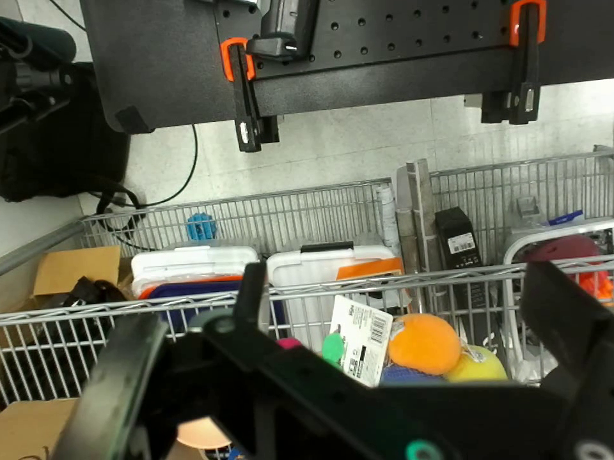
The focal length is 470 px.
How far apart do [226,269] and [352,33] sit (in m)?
0.70

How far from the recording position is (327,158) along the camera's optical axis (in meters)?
1.26

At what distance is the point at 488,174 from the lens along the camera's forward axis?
1135 mm

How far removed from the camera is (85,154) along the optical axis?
3.649 feet

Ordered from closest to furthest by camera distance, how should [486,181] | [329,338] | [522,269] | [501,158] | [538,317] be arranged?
[538,317]
[522,269]
[329,338]
[486,181]
[501,158]

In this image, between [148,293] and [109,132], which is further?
[109,132]

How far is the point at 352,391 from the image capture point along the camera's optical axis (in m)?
0.09

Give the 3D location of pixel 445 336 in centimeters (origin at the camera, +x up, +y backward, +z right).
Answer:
(-12.0, -52.8, 15.7)

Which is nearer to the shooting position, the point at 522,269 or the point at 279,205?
the point at 522,269

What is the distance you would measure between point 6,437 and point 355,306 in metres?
0.48

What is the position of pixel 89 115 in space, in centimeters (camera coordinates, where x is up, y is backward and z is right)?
(26.7, -109.9, -50.6)

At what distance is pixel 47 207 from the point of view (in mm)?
1195

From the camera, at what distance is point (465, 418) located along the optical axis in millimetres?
86

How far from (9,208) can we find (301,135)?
0.72 metres

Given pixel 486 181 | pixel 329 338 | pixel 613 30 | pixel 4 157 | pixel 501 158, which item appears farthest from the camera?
pixel 501 158

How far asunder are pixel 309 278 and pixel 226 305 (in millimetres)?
439

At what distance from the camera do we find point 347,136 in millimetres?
1245

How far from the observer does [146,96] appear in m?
0.49

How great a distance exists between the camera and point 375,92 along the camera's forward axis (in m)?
0.46

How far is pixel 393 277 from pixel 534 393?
0.49m

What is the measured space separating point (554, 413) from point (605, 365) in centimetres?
1.5

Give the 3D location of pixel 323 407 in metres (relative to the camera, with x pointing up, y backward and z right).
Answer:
(-0.031, -0.081, 0.003)

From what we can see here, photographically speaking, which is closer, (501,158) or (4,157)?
(4,157)
